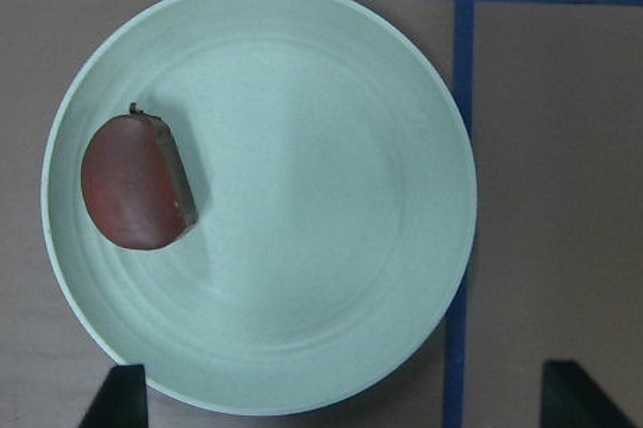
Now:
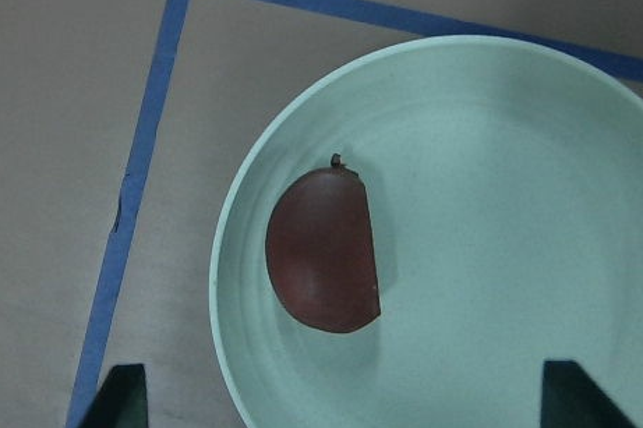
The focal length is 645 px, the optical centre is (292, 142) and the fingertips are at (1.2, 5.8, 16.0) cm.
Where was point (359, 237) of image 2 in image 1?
[155, 167]
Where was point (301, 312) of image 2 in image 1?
[120, 239]
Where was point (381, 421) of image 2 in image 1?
[222, 322]
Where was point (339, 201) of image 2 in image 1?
[133, 140]
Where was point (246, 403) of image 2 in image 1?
[99, 331]
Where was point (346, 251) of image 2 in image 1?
[145, 180]
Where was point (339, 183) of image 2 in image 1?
[135, 125]
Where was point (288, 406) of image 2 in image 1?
[140, 326]
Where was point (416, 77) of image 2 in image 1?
[192, 26]
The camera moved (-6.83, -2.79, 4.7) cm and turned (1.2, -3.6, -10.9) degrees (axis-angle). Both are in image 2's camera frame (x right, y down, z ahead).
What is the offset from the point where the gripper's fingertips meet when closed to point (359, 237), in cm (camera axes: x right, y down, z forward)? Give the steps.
Same point in image 1: (155, 167)
Lens distortion: small
Without the rotation = (155, 167) rotated by (-1.2, 3.6, 10.9) degrees = (193, 158)
Shift in x = 193 - 359 = -166 px
Pixels from centre = 193 - 292 = -99 px
Depth = (focal length · move right - pixels from centre · move ahead) / shift = (645 · (-6.83) - (-99) · 4.7) / (-166) = (-4405.35 - (-465.3)) / (-166) = -3940.05 / (-166) = 23.7 cm
Right of the camera = (x - centre x) · depth / focal length = (359 - 292) · 23.7 / 645 = 2.5 cm
Down from the camera = (y - centre y) · depth / focal length = (237 - 142) · 23.7 / 645 = 3.5 cm
From the fingertips = (right, down, depth) - fingertips = (2.5, 3.5, 23.7) - (1.2, 5.8, 16.0) = (1.3, -2.3, 7.7) cm
Between the fingers? no
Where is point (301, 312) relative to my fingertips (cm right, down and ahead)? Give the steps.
Same point in image 1: (120, 239)
Lens distortion: small
Without the rotation = (120, 239) rotated by (-1.2, 3.6, 10.9) degrees = (146, 221)
Shift in x = 146 - 301 = -155 px
Pixels from centre = 146 - 292 = -146 px
Depth = (focal length · move right - pixels from centre · move ahead) / shift = (645 · (-6.83) - (-146) · 4.7) / (-155) = (-4405.35 - (-686.2)) / (-155) = -3719.15 / (-155) = 24.0 cm
Right of the camera = (x - centre x) · depth / focal length = (301 - 292) · 24.0 / 645 = 0.3 cm
Down from the camera = (y - centre y) · depth / focal length = (312 - 142) · 24.0 / 645 = 6.3 cm
From the fingertips = (right, down, depth) - fingertips = (0.3, 6.3, 24.0) - (1.2, 5.8, 16.0) = (-0.9, 0.5, 8.0) cm
Between the fingers? no
